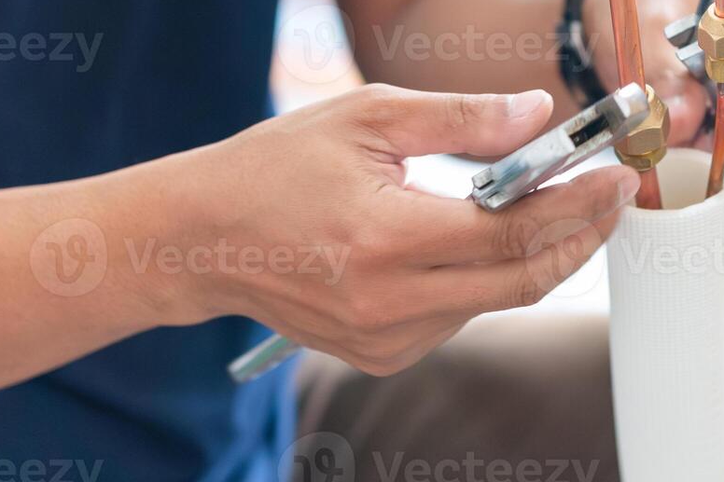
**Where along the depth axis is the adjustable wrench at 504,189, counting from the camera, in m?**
0.92 m, roughly.

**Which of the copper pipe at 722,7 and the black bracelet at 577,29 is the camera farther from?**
That's the black bracelet.

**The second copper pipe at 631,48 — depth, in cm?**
I'd say 96 cm.

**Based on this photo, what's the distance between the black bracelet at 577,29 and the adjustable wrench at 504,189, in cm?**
Around 28 cm, point to point.

